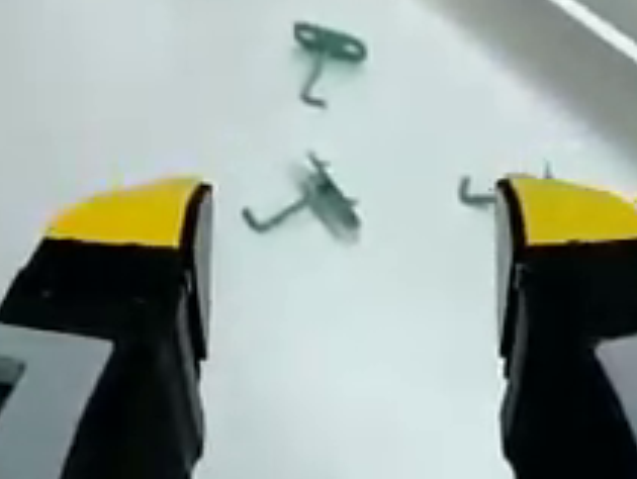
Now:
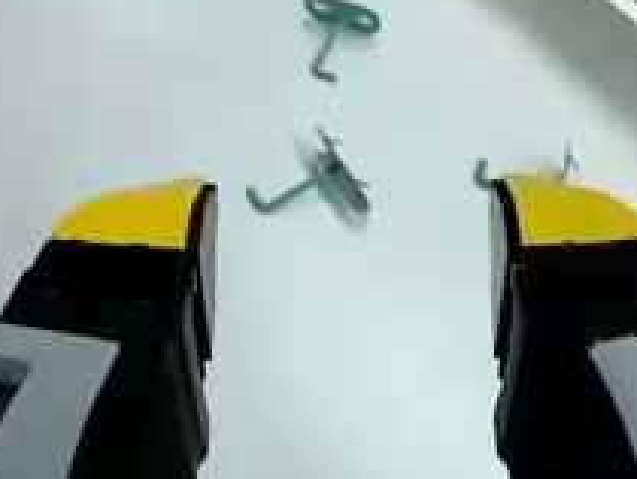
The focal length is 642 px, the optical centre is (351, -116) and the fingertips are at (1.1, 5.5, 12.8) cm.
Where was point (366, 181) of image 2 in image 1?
[356, 200]
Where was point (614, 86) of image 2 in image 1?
[592, 105]
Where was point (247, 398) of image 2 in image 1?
[241, 404]
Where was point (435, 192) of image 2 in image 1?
[425, 209]
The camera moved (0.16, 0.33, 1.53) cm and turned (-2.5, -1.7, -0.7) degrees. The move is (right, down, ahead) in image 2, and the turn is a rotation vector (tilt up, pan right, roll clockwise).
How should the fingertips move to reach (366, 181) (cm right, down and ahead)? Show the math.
Match in image 1: (356, 200)
Lens distortion: too large to triangulate
Depth: about 25.7 cm
Right of the camera: about 0.7 cm
Down from the camera: about 12.9 cm
From the fingertips = (right, down, depth) - fingertips = (0.7, 12.9, 25.7) - (1.1, 5.5, 12.8) = (-0.4, 7.4, 12.9) cm
Between the fingers? no
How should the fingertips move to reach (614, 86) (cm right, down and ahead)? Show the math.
Match in image 1: (592, 105)
Lens distortion: too large to triangulate
Depth: about 31.3 cm
Right of the camera: about 14.1 cm
Down from the camera: about 10.9 cm
From the fingertips = (right, down, depth) - fingertips = (14.1, 10.9, 31.3) - (1.1, 5.5, 12.8) = (13.0, 5.4, 18.5) cm
Between the fingers? no
